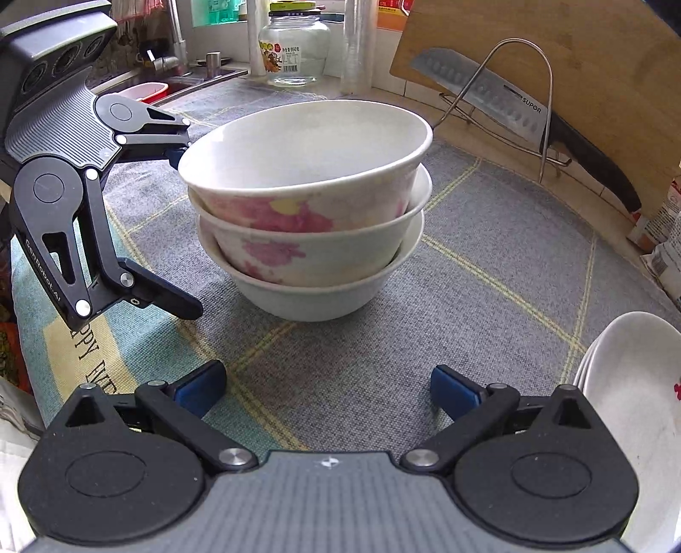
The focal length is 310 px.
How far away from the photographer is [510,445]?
0.168ft

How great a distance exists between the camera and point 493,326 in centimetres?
17.1

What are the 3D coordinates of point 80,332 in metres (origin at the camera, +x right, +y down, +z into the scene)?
(-0.162, 0.026, 0.158)

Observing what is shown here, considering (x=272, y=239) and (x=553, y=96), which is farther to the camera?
(x=553, y=96)

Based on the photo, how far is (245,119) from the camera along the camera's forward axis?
0.150 meters

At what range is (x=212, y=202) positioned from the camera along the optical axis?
0.098 m

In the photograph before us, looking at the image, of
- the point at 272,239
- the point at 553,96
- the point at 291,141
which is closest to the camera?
the point at 272,239

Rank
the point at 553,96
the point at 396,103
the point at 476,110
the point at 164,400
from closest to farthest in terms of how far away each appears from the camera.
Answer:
the point at 164,400 → the point at 553,96 → the point at 476,110 → the point at 396,103

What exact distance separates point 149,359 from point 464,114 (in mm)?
370

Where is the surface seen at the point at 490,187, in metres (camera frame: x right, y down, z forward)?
(0.152, -0.098, 0.260)

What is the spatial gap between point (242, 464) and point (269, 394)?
9.4 centimetres

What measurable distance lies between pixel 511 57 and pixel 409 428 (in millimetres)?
354

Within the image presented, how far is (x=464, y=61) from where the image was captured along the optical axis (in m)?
0.251

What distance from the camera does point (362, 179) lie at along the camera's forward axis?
8.6 centimetres

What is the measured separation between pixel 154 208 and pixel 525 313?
0.291m

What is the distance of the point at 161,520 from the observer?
0.034m

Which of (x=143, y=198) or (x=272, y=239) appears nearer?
(x=272, y=239)

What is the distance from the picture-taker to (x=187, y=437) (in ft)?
0.198

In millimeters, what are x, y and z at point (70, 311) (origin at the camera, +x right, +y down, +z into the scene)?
(-107, 8, 98)

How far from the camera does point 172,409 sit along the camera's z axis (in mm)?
72

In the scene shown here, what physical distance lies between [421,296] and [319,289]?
84 mm

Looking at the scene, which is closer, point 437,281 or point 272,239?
point 272,239
